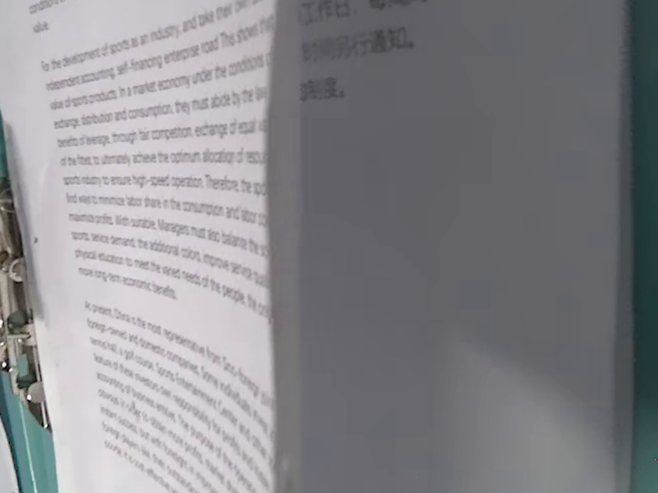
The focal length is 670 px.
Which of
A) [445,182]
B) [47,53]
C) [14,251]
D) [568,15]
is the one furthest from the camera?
[14,251]

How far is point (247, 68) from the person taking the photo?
0.469ft

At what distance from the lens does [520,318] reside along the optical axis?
114 millimetres

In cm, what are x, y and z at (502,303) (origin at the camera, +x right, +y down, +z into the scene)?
(2.9, 0.9, 11.6)

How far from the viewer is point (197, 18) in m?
0.150

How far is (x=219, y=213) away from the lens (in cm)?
16.1

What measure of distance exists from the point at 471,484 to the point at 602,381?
0.035 metres

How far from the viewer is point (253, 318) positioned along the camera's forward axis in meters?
0.161

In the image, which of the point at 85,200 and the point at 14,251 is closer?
the point at 85,200

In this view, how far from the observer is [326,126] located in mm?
133

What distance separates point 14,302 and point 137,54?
0.116 meters

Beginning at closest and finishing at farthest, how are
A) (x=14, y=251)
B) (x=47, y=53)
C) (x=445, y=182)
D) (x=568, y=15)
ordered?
(x=568, y=15) < (x=445, y=182) < (x=47, y=53) < (x=14, y=251)

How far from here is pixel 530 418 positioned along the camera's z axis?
0.118 meters

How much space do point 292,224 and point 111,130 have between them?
0.235 ft

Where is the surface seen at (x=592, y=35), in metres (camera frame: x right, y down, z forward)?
(0.037, -0.028, 0.095)

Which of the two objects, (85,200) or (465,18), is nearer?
(465,18)

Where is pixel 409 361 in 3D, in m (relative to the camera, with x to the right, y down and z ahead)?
(0.015, 0.020, 0.133)

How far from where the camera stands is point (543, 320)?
0.112 meters

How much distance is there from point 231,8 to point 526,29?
0.068 metres

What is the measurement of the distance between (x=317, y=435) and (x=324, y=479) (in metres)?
0.010

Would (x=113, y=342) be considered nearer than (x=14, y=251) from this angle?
Yes

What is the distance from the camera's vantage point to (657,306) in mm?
101

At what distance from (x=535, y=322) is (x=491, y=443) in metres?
0.025
